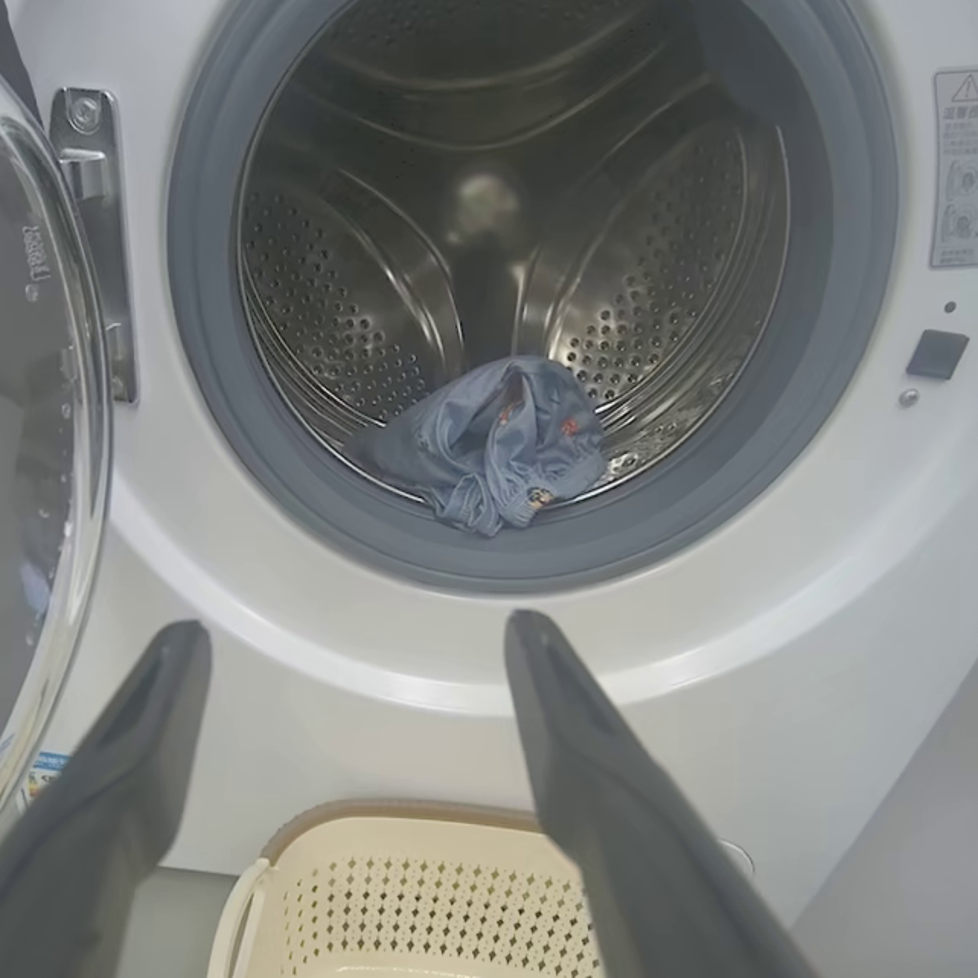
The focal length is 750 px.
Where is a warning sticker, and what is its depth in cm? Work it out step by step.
Pixel: (963, 87)
Endpoints: (963, 266), (967, 71)
Size in the image = √((967 - 963)² + (266 - 71)²) = 195 px
Real size ≈ 7.9 cm
Depth = focal length · real size / size in the image = 750 · 7.9 / 195 = 30.4 cm
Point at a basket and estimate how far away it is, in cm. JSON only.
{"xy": [401, 955], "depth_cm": 53.5}
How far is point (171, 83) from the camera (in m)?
0.31
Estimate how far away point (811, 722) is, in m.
0.44
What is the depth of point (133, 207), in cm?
33.9
